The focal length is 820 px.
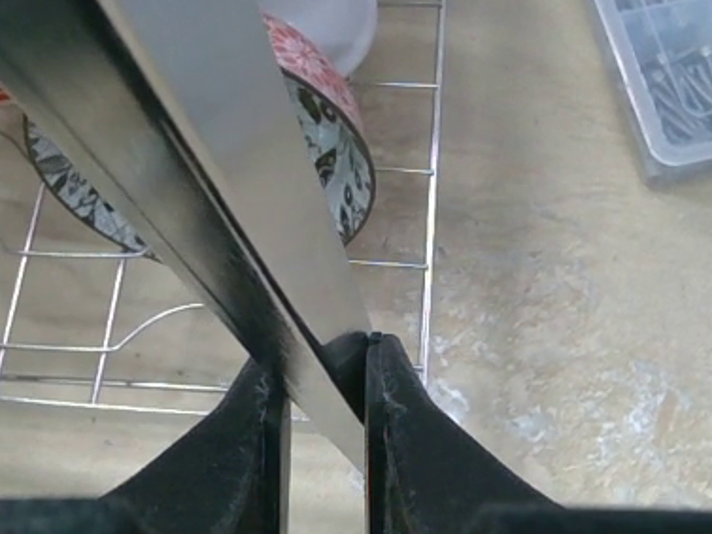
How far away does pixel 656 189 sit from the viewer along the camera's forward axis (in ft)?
1.153

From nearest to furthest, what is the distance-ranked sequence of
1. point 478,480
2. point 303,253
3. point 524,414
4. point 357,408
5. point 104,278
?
point 478,480 < point 303,253 < point 357,408 < point 524,414 < point 104,278

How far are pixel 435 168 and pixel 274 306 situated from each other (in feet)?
0.883

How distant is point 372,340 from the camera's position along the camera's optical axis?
5.54 inches

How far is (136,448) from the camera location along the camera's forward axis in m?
0.335

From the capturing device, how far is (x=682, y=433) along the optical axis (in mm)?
316

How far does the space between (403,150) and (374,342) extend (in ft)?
0.784

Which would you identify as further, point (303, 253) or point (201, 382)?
point (201, 382)

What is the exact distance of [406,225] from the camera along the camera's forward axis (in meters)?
0.357

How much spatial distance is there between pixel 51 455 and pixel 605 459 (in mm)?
223

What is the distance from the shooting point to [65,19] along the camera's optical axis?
57mm

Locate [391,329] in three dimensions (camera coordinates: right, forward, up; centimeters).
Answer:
(1.4, 34.2, -2.6)

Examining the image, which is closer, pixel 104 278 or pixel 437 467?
pixel 437 467

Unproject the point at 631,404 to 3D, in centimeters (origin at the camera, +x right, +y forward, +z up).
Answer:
(10.7, 32.2, -5.4)

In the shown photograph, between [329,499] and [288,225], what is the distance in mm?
241

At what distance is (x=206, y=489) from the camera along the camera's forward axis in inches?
3.17

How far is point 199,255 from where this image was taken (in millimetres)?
88

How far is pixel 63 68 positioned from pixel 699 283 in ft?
1.046

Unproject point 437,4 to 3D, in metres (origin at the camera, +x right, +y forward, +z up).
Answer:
(0.038, 0.394, 0.126)

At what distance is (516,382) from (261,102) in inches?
10.25

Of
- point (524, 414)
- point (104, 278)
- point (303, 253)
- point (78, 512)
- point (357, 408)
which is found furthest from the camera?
point (104, 278)

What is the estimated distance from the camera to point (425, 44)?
0.389 meters

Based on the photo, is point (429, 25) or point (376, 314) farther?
point (429, 25)
